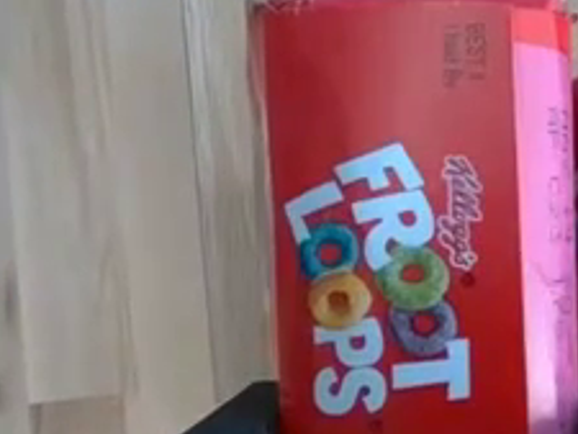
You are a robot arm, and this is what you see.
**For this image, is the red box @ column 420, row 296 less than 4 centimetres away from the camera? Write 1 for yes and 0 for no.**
0

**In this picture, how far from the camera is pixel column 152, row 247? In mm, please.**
357 millimetres

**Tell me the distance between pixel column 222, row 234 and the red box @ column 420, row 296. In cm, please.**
12.9 centimetres

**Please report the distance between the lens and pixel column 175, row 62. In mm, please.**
368 millimetres

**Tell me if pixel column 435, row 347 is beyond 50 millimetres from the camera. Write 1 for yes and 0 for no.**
1

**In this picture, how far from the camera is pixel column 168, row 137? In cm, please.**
36.4 centimetres

